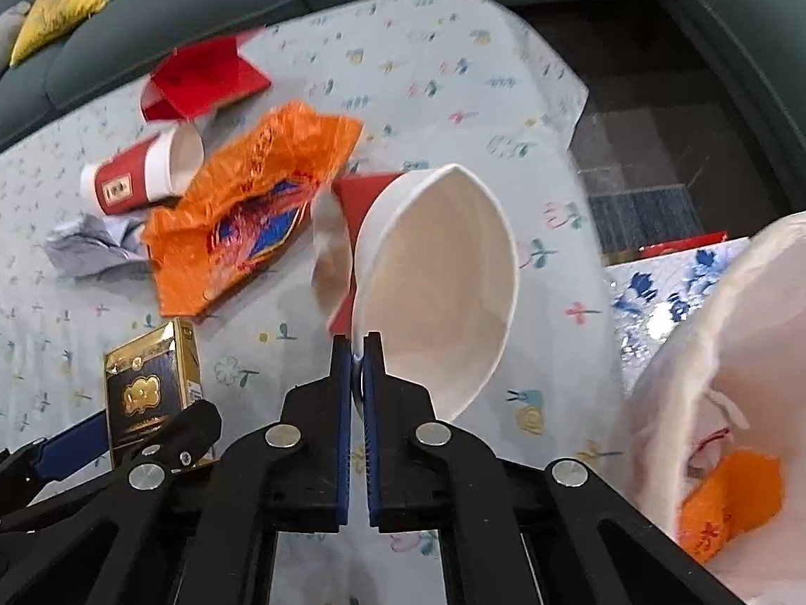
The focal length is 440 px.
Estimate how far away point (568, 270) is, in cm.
18.3
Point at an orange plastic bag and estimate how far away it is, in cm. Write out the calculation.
Position in the image: (247, 202)
Edge pixels: (156, 286), (338, 115)
Apparent size = √((338 - 156)² + (286 - 115)²) = 250 px
Real size ≈ 14.3 cm
Depth = focal length · real size / apparent size = 440 · 14.3 / 250 = 25.2 cm
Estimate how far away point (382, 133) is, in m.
0.263
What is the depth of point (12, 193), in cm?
42.5
